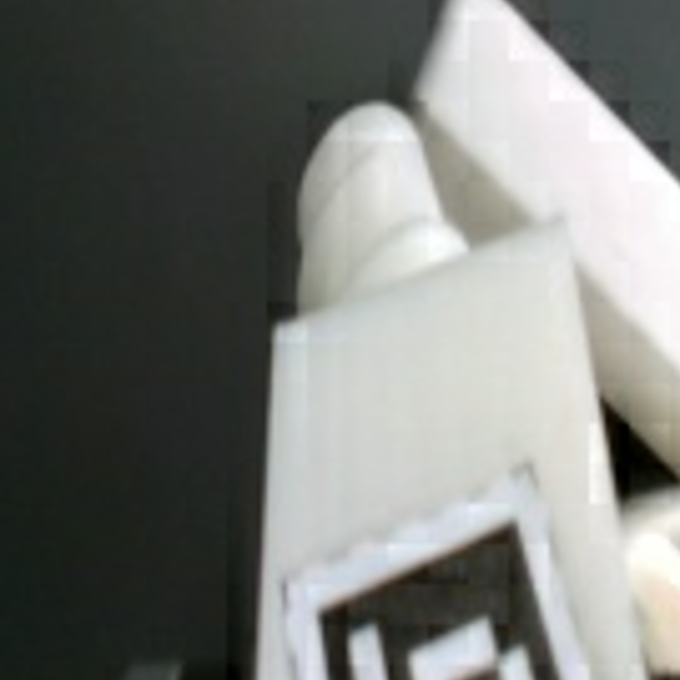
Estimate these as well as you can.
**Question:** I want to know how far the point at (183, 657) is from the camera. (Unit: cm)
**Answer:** Approximately 16.7 centimeters

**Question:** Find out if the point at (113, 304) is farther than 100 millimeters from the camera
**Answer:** Yes

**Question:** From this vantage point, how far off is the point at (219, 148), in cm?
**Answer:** Approximately 17.9 centimeters

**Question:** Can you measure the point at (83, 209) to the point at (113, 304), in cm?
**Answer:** Approximately 1.3 centimeters

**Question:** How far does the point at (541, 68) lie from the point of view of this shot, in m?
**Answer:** Approximately 0.154 meters

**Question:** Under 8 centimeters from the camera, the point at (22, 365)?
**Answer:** No

